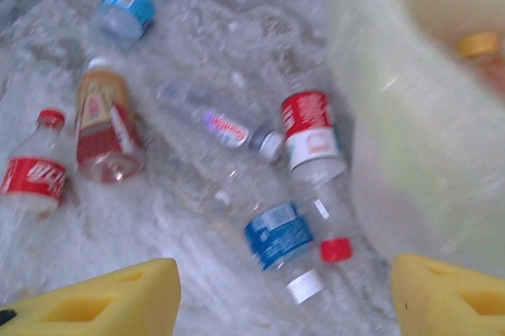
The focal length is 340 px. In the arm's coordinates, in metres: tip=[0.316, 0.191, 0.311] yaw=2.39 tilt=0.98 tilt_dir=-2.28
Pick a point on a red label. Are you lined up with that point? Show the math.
Red label: at (41, 177)
Going straight down, the gripper lands at: (305, 326)
Error right in the picture ≈ -0.297 m
Error up in the picture ≈ 0.156 m
Picture right, in the arm's axes = (cos(yaw), sin(yaw)) = (cos(2.39), sin(2.39)) = (-0.731, 0.683)
Picture up, in the arm's axes = (-sin(yaw), cos(yaw)) = (-0.683, -0.731)
Move = error right · picture right + error up · picture up = -0.297 · (-0.731, 0.683) + 0.156 · (-0.683, -0.731) = (0.111, -0.317) m
Goal = tip + move = (0.316, 0.191) + (0.111, -0.317) = (0.427, -0.126) m
Distance to move = √(0.111² + (-0.317)²) = 0.336 m
Lined up (within 0.02 m)? 0.336 ≥ 0.02, so no
